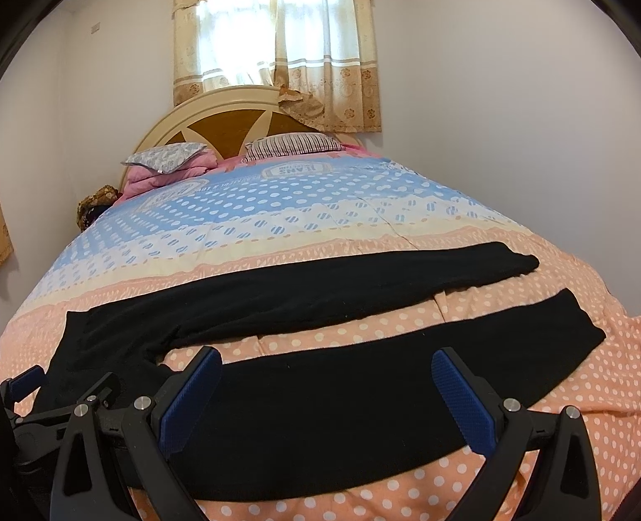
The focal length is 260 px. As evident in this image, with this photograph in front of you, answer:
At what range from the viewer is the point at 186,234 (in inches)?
21.66

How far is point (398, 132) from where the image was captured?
175.3cm

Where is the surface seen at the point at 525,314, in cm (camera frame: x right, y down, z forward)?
(25.3, 6.3, 23.7)

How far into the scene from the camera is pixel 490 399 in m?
0.062

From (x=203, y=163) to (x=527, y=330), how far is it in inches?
57.87

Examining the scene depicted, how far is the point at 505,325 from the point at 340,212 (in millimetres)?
426

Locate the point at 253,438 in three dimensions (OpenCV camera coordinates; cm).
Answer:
(-5.5, 14.3, 16.6)

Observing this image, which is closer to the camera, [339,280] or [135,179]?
[339,280]

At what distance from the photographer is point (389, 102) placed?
162.3 centimetres

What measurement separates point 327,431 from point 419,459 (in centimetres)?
8.0

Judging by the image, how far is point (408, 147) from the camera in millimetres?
1819

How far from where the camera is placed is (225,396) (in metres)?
0.197

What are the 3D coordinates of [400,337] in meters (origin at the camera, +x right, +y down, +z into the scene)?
(0.079, 0.075, 0.237)

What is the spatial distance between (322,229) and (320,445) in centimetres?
40.4

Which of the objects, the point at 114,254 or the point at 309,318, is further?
the point at 114,254

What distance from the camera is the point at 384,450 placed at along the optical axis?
6.09 inches

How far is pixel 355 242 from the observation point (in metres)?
0.440

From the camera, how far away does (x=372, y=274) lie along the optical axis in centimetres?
34.1

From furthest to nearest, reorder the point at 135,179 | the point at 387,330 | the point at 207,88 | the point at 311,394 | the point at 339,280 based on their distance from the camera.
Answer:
the point at 207,88
the point at 135,179
the point at 339,280
the point at 387,330
the point at 311,394

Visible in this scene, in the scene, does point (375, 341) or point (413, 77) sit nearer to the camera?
point (375, 341)

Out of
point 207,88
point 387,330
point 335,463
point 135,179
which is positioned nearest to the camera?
point 335,463

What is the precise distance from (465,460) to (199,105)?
193.0 cm

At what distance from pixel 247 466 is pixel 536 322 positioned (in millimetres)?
345
